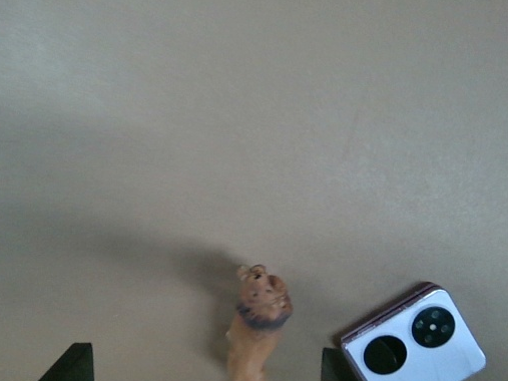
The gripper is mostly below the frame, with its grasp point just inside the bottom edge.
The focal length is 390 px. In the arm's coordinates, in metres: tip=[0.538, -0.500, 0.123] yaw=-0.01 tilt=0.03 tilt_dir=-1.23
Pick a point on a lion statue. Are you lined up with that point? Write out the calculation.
Lion statue: at (255, 333)
Going straight down, the gripper lands at: (216, 287)
Gap right in the image ≈ 0.024 m
Gap up in the image ≈ -0.015 m
Image right, in the arm's axes = (cos(yaw), sin(yaw)) = (cos(-0.01), sin(-0.01)) = (1.000, -0.010)
Image up, in the arm's axes = (-sin(yaw), cos(yaw)) = (0.010, 1.000)
Move = gap right × image right + gap up × image up = 0.024 × (1.000, -0.010) + (-0.015) × (0.010, 1.000) = (0.024, -0.015) m
Target = tip + move = (0.538, -0.500) + (0.024, -0.015) = (0.562, -0.515) m
Length of the move = √(0.024² + (-0.015)²) = 0.028 m
Lined up (within 0.02 m)? 0.028 ≥ 0.02, so no
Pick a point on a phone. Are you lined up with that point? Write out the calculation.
Phone: at (415, 343)
Going straight down, the gripper lands at: (216, 287)
Gap right in the image ≈ 0.144 m
Gap up in the image ≈ -0.043 m
Image right, in the arm's axes = (cos(yaw), sin(yaw)) = (cos(-0.01), sin(-0.01)) = (1.000, -0.010)
Image up, in the arm's axes = (-sin(yaw), cos(yaw)) = (0.010, 1.000)
Move = gap right × image right + gap up × image up = 0.144 × (1.000, -0.010) + (-0.043) × (0.010, 1.000) = (0.144, -0.044) m
Target = tip + move = (0.538, -0.500) + (0.144, -0.044) = (0.682, -0.544) m
Length of the move = √(0.144² + (-0.044)²) = 0.151 m
Lined up (within 0.02 m)? 0.151 ≥ 0.02, so no
